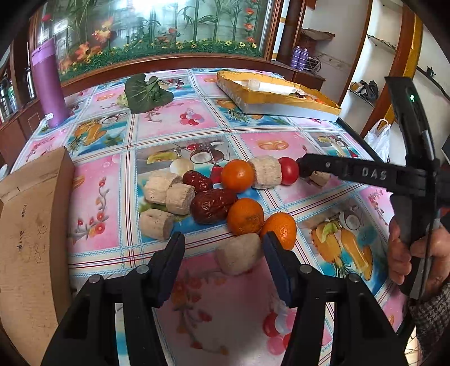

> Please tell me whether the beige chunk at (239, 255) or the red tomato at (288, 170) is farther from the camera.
red tomato
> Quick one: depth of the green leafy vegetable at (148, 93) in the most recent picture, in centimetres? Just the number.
26.5
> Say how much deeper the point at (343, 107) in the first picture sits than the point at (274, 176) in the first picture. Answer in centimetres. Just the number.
81.9
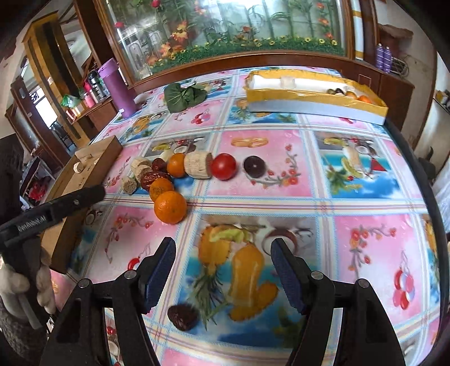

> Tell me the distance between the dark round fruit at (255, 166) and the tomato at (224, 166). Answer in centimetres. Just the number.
3.5
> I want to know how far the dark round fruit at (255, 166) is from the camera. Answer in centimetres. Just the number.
19.1
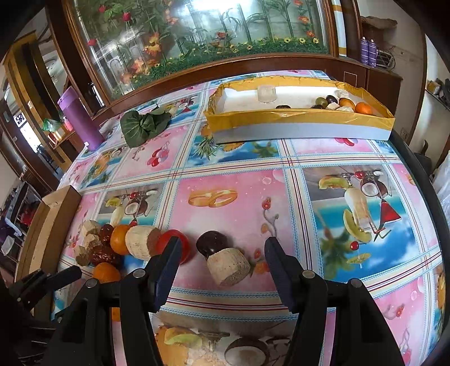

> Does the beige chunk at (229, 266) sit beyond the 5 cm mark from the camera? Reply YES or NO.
YES.
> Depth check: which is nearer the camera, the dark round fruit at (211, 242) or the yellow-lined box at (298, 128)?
dark round fruit
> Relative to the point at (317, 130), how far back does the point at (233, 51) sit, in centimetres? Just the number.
65.8
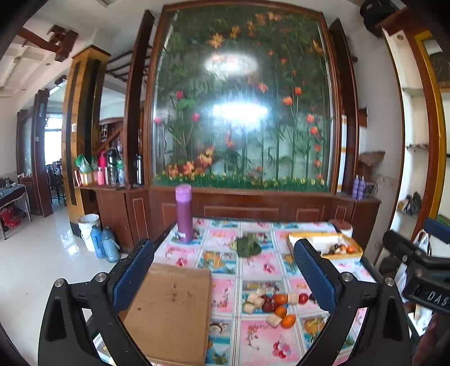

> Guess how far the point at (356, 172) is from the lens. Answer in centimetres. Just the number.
136.6
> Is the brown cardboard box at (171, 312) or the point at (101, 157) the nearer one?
brown cardboard box at (171, 312)
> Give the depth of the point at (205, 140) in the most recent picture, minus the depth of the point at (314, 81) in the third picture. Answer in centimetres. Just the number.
120.1
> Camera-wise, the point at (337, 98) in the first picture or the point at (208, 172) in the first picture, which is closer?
point at (208, 172) in the first picture
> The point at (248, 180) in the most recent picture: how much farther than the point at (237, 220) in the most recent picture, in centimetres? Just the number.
71.9
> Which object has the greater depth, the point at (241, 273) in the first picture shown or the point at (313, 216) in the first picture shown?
point at (313, 216) in the first picture shown
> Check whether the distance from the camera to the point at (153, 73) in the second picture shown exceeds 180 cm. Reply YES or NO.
NO.
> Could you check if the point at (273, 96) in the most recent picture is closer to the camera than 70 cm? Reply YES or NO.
NO.
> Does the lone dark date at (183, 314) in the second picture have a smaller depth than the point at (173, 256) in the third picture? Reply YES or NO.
NO.
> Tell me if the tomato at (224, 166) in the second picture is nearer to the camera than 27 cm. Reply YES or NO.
YES.
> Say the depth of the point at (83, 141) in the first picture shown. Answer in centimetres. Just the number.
20.4
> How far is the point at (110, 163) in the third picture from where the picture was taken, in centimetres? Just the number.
30.9
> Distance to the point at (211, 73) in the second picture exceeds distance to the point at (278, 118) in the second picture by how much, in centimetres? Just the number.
20.3
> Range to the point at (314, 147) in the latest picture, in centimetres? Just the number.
145.6
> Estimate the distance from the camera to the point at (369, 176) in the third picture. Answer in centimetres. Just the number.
14.8
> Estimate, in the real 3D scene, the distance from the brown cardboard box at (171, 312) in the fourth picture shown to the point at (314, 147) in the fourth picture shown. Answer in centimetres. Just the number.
165.0
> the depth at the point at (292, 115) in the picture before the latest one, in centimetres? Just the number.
17.7
